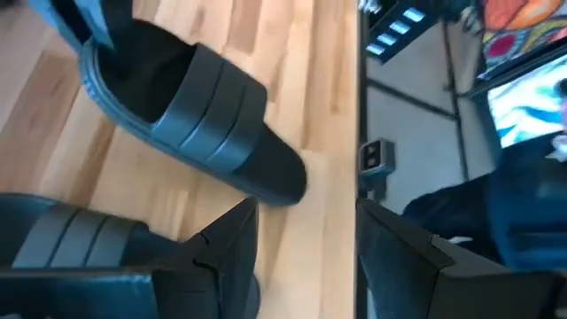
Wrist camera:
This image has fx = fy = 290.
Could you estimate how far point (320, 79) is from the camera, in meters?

0.438 m

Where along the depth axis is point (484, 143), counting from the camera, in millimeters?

1991 mm

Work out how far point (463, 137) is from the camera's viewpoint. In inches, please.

75.8 in

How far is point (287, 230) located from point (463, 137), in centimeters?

199.8 cm

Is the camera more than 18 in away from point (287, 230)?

Nope

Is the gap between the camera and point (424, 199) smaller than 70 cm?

Nope

